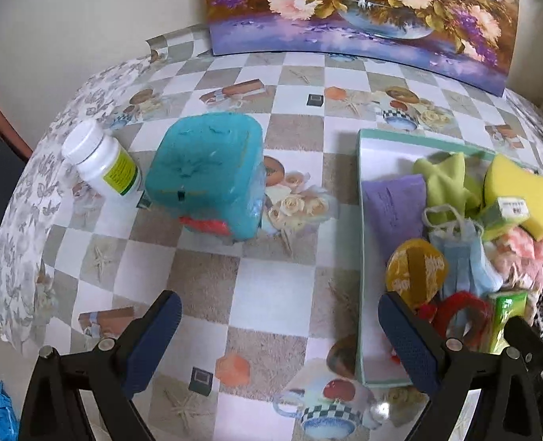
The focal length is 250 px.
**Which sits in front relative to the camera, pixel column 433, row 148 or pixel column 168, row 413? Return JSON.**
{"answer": "pixel column 168, row 413"}

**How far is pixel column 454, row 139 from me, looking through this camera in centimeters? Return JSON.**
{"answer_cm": 24.6}

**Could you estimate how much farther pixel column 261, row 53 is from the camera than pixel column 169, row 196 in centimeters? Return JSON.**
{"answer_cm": 21.2}

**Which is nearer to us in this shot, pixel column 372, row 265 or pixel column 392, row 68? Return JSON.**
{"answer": "pixel column 372, row 265"}

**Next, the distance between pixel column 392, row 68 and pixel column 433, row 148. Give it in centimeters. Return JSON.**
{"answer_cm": 20.6}

